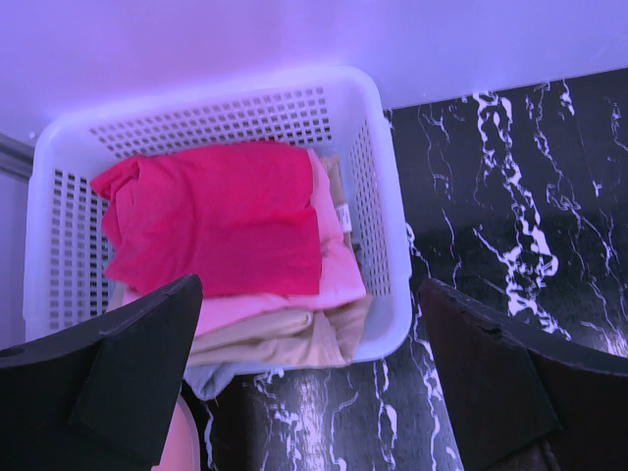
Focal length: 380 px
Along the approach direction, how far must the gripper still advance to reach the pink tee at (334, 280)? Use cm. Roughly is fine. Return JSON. {"result_cm": 11}
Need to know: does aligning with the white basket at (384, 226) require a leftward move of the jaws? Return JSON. {"result": false}
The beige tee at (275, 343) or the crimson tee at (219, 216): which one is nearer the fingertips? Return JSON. {"result": "beige tee"}
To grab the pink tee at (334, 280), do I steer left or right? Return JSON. {"result": "right"}
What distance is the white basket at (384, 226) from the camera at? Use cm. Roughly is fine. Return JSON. {"result_cm": 33}
